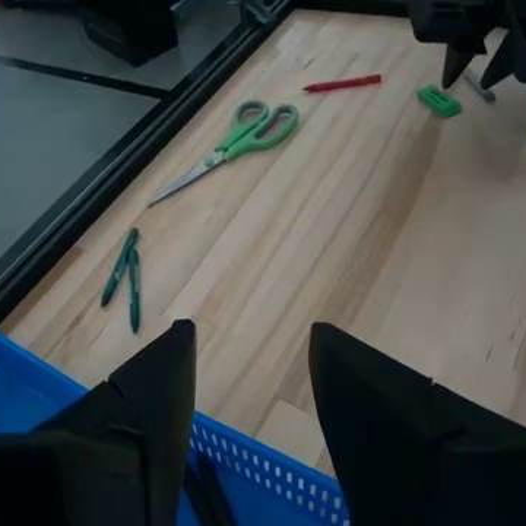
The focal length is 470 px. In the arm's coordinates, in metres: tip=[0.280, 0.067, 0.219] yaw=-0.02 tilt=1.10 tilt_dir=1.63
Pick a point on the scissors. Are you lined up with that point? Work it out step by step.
Scissors: at (262, 124)
Going straight down, the gripper lands: below the picture
Gap right in the picture ≈ 0.009 m
Gap up in the picture ≈ 0.400 m
Picture right, in the arm's axes = (cos(yaw), sin(yaw)) = (cos(-0.02), sin(-0.02)) = (1.000, -0.020)
Picture up, in the arm's axes = (-sin(yaw), cos(yaw)) = (0.020, 1.000)
Move = gap right × picture right + gap up × picture up = 0.009 × (1.000, -0.020) + 0.400 × (0.020, 1.000) = (0.017, 0.400) m
Goal = tip + move = (0.280, 0.067) + (0.017, 0.400) = (0.297, 0.467) m
Distance to move = √(0.017² + 0.400²) = 0.400 m
Lined up (within 0.02 m)? 0.400 ≥ 0.02, so no
